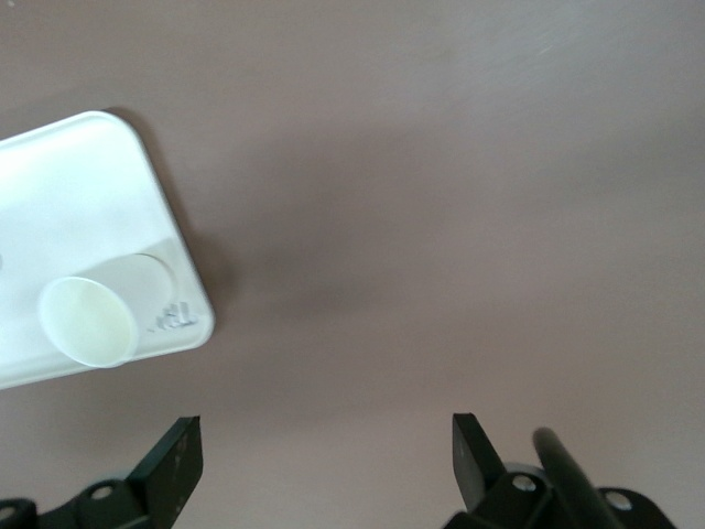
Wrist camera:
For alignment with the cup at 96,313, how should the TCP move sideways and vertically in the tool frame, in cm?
17.9 left, 0.7 up
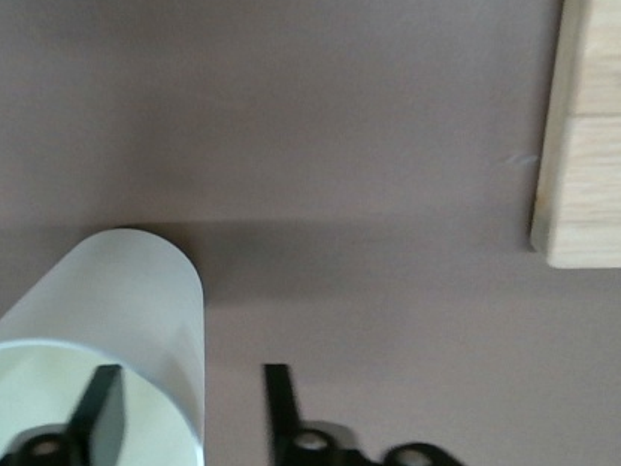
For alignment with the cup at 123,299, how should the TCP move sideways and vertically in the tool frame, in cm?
2.0 left, 2.6 up
